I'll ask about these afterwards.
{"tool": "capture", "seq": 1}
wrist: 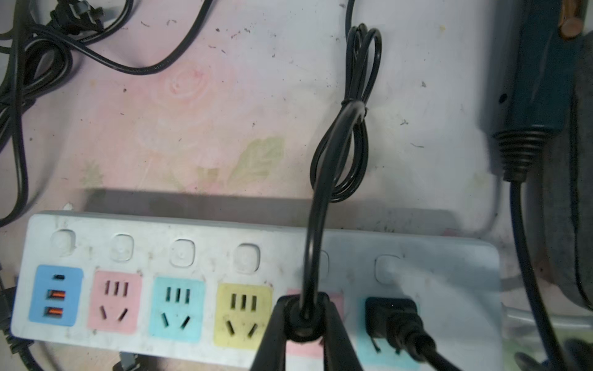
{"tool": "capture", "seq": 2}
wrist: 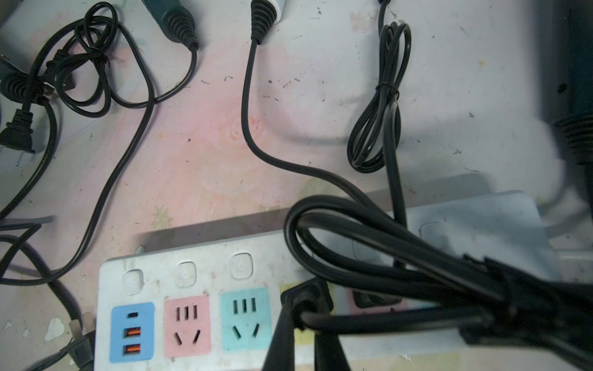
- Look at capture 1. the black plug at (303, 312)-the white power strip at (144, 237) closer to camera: black plug
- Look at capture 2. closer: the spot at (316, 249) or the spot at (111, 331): spot at (316, 249)
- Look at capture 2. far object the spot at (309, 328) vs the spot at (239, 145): spot at (239, 145)
